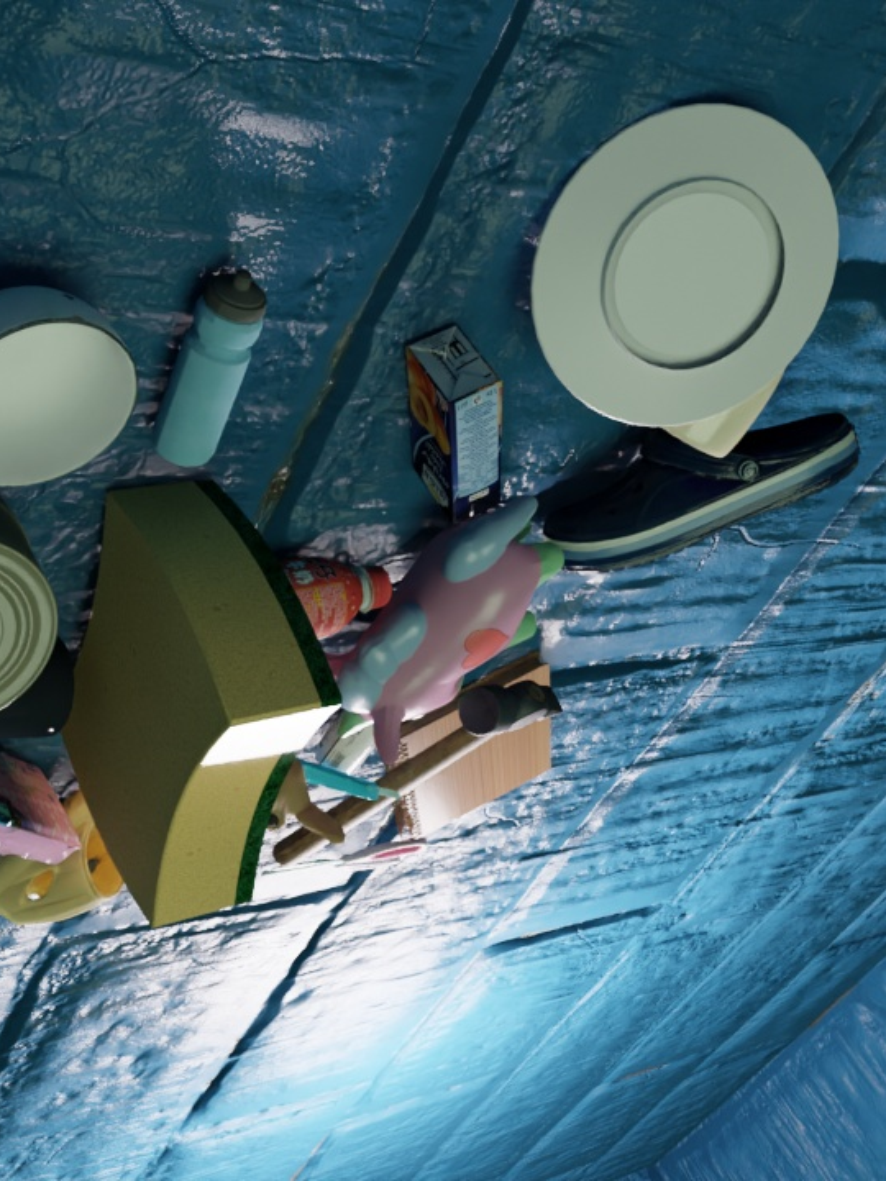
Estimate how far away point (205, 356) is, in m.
0.86
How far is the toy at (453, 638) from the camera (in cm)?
114.9
